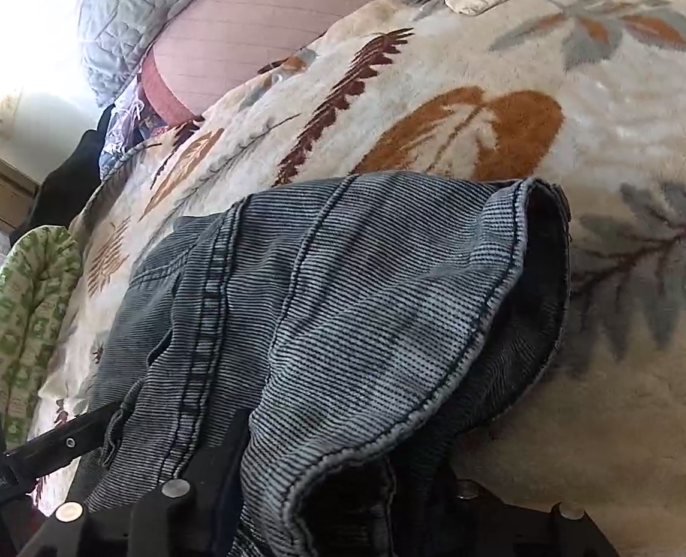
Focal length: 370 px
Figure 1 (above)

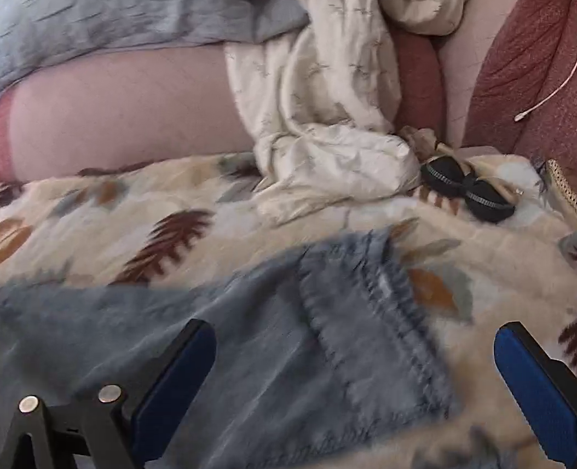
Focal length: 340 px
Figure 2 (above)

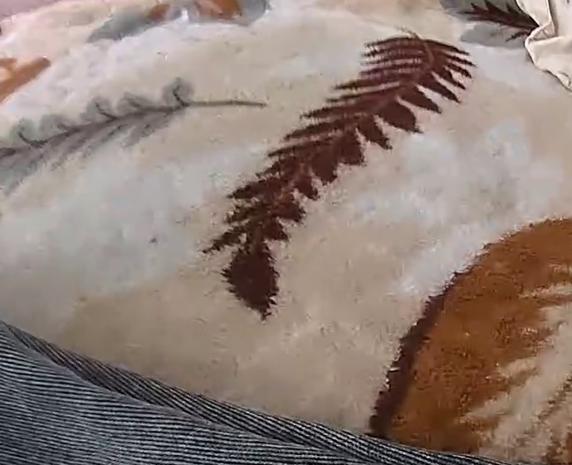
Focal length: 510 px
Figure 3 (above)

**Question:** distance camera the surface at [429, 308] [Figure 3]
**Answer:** 16.1 cm

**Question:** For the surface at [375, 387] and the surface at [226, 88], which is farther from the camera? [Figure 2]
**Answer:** The surface at [226, 88]

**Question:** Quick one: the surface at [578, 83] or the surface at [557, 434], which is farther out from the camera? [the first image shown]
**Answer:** The surface at [578, 83]

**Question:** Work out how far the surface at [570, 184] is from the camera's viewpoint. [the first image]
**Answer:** 13.5 cm

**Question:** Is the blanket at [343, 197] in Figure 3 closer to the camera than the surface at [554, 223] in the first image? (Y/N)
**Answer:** N

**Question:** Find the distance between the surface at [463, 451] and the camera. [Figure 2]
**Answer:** 15.7 cm

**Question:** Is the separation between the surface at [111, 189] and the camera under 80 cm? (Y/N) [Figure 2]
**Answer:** Y

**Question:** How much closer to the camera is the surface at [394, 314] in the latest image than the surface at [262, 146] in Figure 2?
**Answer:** 22.8 cm

